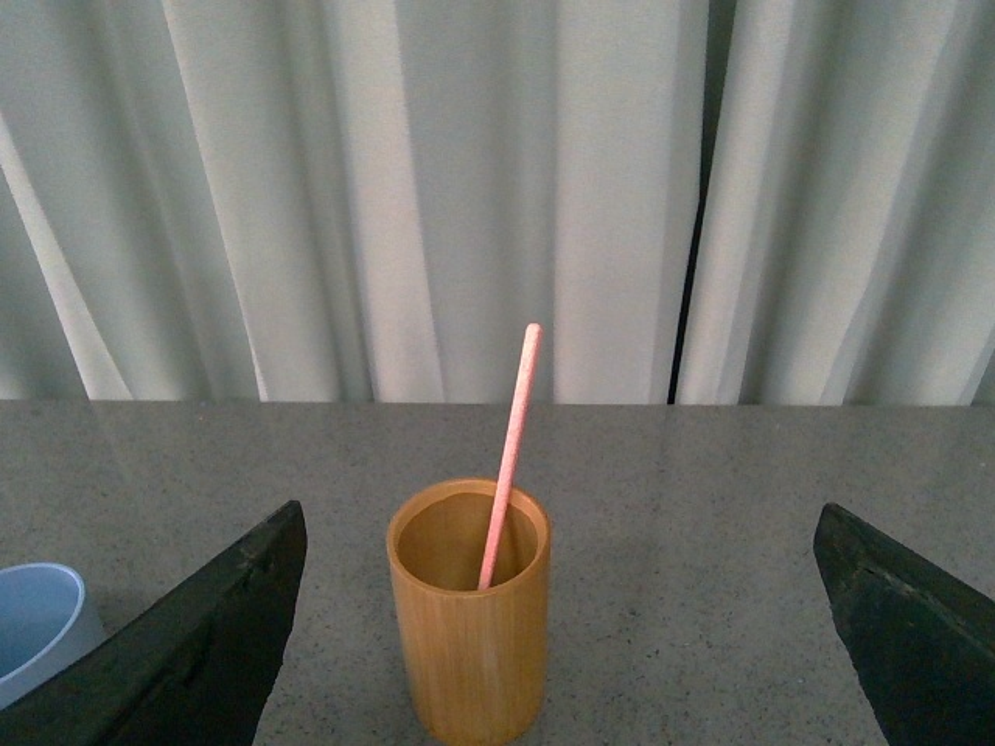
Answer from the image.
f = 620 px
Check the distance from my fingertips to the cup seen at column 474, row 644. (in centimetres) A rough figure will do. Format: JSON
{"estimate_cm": 21}
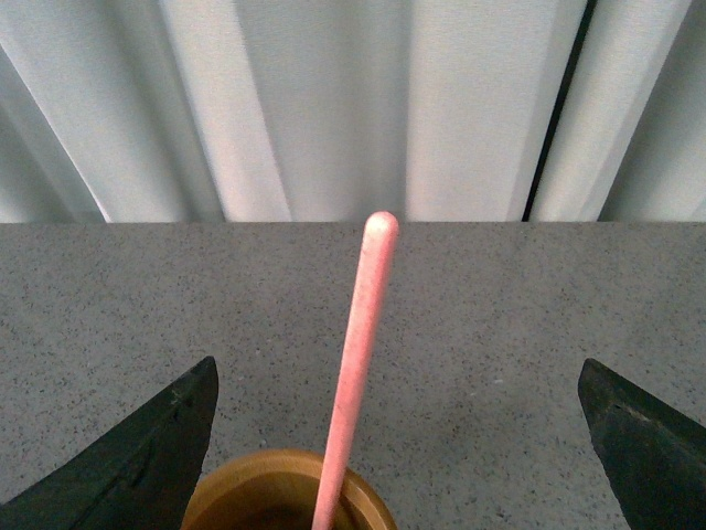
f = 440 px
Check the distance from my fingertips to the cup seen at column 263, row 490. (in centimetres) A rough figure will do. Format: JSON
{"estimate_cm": 8}
